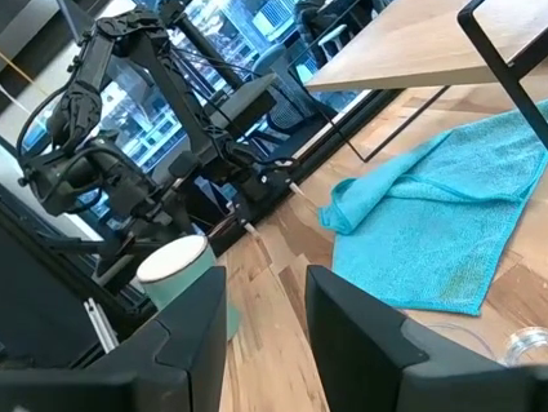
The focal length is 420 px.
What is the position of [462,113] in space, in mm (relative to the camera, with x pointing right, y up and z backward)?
(240, 119, -562)

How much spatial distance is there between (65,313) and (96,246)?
2010 mm

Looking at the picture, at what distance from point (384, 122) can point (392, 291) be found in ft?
1.340

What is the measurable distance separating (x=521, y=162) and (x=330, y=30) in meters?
3.041

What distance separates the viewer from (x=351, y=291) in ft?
0.291

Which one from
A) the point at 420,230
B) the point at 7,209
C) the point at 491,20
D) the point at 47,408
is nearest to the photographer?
the point at 47,408

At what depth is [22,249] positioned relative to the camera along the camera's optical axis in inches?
27.42

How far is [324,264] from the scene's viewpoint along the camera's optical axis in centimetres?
50.9

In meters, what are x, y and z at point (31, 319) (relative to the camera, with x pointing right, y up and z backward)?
(-1.430, -0.671, -2.300)

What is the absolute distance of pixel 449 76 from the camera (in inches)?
11.08

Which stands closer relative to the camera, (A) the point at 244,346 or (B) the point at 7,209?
(A) the point at 244,346

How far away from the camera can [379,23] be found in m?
0.548

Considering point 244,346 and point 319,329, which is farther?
point 244,346

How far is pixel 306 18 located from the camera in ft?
10.510

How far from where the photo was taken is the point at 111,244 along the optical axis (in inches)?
29.43

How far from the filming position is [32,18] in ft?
8.640

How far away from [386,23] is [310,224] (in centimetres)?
28.0

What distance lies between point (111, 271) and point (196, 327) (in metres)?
0.973

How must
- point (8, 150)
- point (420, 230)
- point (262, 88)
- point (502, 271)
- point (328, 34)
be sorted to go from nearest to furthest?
point (502, 271) < point (420, 230) < point (262, 88) < point (8, 150) < point (328, 34)

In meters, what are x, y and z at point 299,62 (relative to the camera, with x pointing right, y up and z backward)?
(0.191, 1.109, -3.271)

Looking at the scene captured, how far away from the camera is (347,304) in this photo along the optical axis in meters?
0.082

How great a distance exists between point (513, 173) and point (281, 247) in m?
0.321

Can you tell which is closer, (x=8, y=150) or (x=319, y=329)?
(x=319, y=329)
